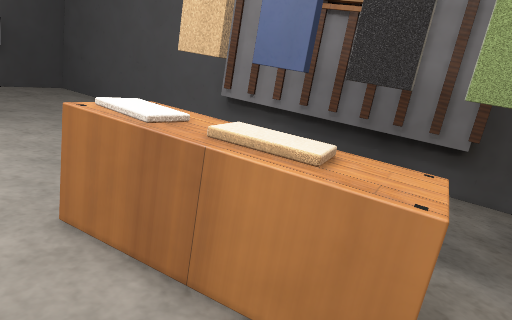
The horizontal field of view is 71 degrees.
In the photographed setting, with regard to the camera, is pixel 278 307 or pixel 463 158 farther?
pixel 463 158

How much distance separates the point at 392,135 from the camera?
12.408 ft

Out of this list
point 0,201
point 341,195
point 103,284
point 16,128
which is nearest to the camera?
point 341,195

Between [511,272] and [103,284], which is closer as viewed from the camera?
[103,284]

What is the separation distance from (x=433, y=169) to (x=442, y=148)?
0.229m

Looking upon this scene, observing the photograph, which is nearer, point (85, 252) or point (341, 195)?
point (341, 195)

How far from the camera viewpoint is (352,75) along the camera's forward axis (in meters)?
2.041

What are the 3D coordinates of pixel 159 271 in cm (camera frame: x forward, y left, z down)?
(158.3, 42.6, 49.2)

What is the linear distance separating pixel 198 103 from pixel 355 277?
4048mm

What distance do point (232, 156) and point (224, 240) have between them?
33.4 cm

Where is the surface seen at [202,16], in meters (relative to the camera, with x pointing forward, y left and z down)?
(2.444, 0.364, -0.977)

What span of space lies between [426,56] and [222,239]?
9.706 feet

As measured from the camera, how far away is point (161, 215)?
5.003ft

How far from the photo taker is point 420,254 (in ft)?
3.470

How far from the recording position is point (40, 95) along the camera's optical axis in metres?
5.172

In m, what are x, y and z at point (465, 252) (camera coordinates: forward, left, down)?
(2.363, -1.379, 0.609)

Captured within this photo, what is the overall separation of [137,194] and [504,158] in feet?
11.006

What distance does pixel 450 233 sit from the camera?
2.649 meters

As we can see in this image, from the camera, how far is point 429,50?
3.383 metres

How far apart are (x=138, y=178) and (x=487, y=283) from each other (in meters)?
1.953

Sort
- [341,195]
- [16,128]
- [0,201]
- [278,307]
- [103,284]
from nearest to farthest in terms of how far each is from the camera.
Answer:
[341,195] < [278,307] < [103,284] < [0,201] < [16,128]

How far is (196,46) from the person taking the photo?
2503 millimetres

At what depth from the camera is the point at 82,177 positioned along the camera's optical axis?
5.684 feet
